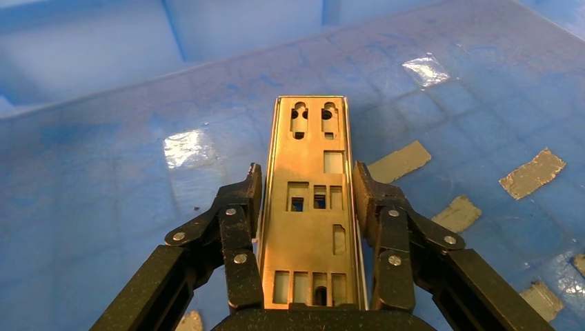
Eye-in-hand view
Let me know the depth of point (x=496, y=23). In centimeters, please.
Somewhere near 24.8 cm.
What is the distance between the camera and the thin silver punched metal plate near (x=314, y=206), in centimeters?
Roughly 15.3 cm from the viewpoint.
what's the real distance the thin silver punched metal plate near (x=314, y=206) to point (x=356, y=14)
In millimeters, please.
Roughly 181 mm in a straight line.
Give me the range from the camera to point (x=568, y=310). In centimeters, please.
13.3 cm or so.
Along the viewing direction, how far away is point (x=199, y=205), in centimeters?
Close to 16.9 cm.
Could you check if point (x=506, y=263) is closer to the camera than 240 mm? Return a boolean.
True
